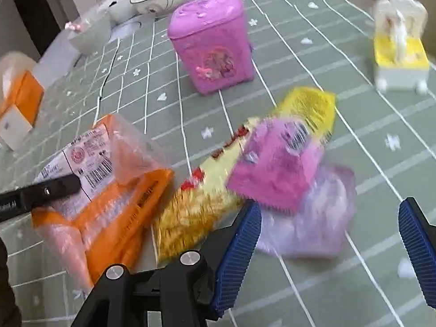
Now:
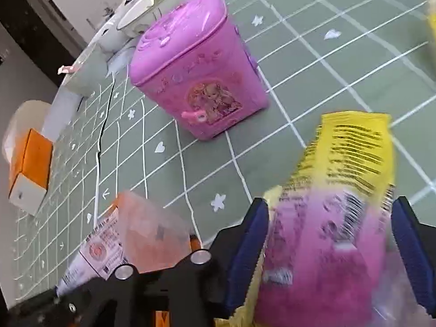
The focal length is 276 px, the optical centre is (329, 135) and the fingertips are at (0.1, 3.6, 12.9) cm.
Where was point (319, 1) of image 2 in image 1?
[302, 17]
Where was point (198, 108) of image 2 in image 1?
[208, 66]
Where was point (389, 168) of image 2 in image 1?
[329, 122]
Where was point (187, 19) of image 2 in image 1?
[217, 5]
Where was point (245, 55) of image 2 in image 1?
[247, 40]
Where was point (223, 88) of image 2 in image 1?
[229, 57]
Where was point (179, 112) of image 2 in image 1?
[194, 66]
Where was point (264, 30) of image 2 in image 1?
[257, 30]
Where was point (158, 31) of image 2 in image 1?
[194, 8]
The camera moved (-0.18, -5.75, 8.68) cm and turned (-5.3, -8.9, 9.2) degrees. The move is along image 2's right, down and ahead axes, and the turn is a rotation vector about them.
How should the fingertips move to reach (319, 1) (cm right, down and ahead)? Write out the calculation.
Match in image 1: (302, 17)
Lens distortion: too large to triangulate
Estimated depth: about 28.7 cm
Right of the camera: about -1.1 cm
Down from the camera: about -15.3 cm
From the fingertips = (right, down, depth) - fingertips = (-1.1, -15.3, 28.7) - (0.1, 3.6, 12.9) = (-1.2, -18.9, 15.8) cm
Between the fingers? no
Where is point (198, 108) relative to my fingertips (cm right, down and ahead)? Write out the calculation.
Match in image 1: (208, 66)
Lens distortion: too large to triangulate
Estimated depth: about 18.1 cm
Right of the camera: about -9.4 cm
Down from the camera: about -1.9 cm
From the fingertips = (right, down, depth) - fingertips = (-9.4, -1.9, 18.1) - (0.1, 3.6, 12.9) = (-9.5, -5.5, 5.2) cm
Between the fingers? no
